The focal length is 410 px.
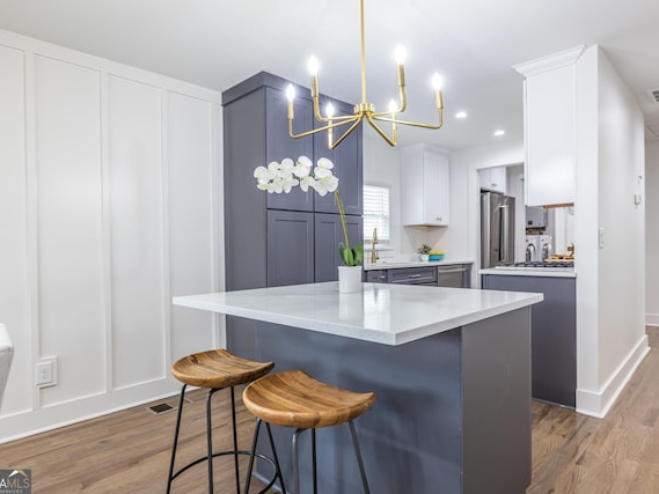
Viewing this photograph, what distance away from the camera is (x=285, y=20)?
238 centimetres

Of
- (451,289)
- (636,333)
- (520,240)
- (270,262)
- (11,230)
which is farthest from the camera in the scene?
(520,240)

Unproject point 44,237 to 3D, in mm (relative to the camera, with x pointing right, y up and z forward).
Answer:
(-1808, 59, 2605)

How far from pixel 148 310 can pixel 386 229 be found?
124 inches

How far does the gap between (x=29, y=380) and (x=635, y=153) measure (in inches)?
203

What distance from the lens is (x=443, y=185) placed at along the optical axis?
559 cm

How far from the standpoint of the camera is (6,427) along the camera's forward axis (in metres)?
2.43

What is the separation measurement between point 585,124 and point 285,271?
2345mm

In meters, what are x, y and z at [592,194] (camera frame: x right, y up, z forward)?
(1.73, 0.34, 2.72)

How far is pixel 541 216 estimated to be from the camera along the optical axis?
22.2 ft

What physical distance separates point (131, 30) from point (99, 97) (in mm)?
590

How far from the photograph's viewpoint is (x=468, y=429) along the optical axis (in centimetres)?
137

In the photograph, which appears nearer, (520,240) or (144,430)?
(144,430)

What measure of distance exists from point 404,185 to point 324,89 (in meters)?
2.34

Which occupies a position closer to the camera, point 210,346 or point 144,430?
point 144,430

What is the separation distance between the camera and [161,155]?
3.15 meters

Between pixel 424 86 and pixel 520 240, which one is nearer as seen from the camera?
pixel 424 86

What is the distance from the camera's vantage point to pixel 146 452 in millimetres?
2251

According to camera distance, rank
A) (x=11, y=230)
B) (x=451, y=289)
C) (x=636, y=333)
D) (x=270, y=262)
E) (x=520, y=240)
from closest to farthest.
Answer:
(x=451, y=289)
(x=11, y=230)
(x=270, y=262)
(x=636, y=333)
(x=520, y=240)

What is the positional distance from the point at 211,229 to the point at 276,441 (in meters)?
1.99

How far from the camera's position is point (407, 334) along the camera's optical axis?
1048 millimetres

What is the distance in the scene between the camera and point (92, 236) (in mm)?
2796

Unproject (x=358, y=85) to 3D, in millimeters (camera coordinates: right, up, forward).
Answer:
(234, 1313, 3337)
